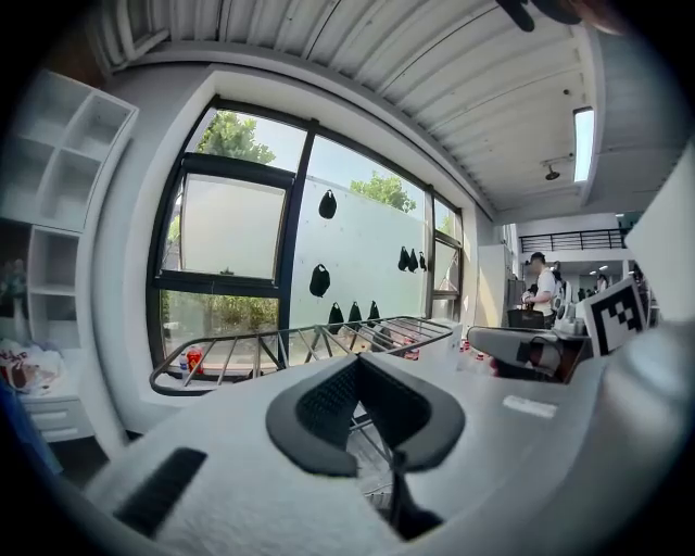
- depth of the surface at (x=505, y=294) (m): 1.78
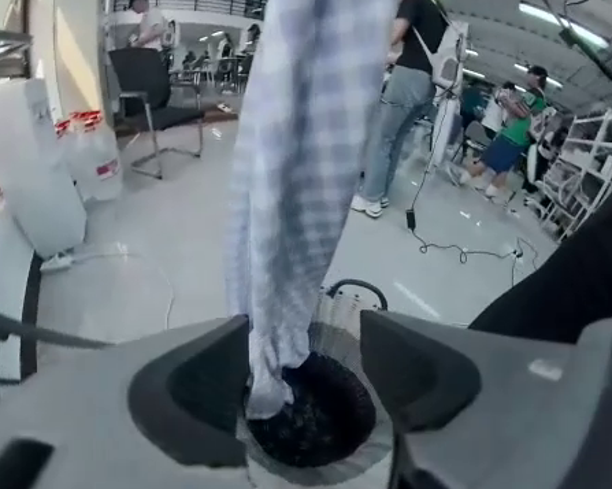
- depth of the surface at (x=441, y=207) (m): 1.75
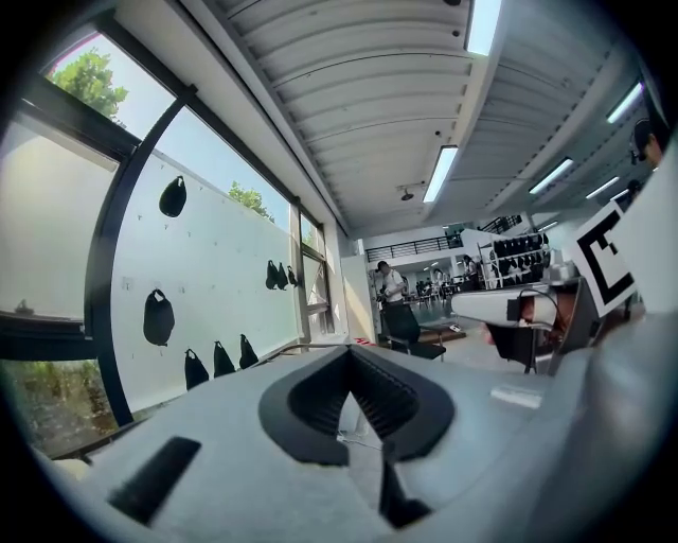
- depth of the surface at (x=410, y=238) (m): 4.30
